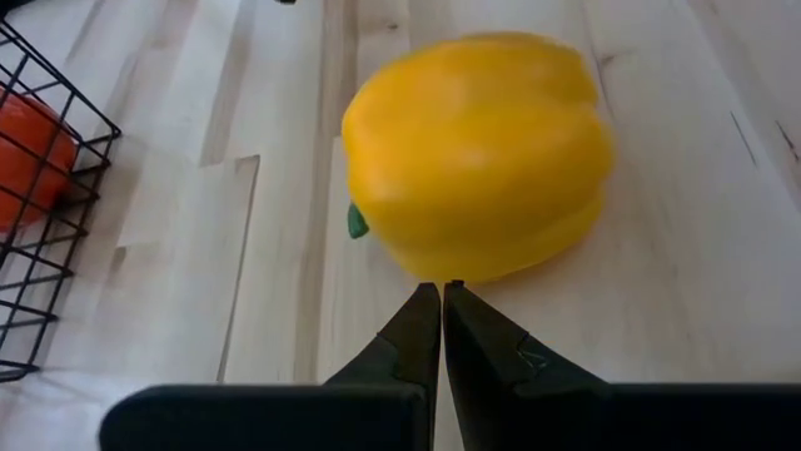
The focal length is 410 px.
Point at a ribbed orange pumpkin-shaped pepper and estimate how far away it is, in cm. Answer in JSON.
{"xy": [477, 138], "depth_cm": 10.5}
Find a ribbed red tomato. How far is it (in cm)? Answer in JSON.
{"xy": [26, 125], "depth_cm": 22.3}
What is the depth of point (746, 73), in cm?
16.2
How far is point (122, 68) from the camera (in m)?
0.313
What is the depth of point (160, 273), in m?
0.208
